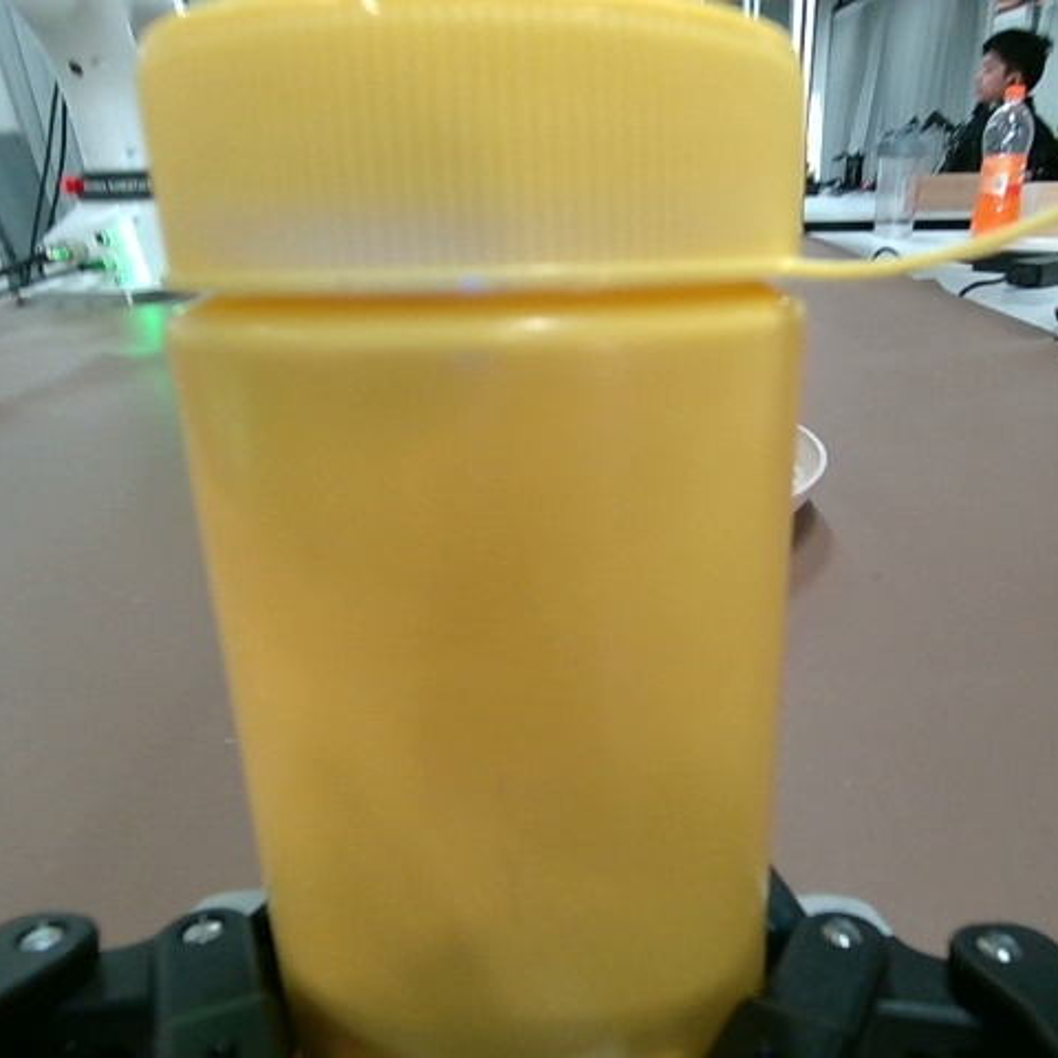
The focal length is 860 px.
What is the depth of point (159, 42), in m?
0.072
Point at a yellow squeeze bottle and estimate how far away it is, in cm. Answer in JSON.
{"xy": [488, 351], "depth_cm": 7.1}
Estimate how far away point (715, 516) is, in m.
0.081
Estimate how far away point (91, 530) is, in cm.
39.9
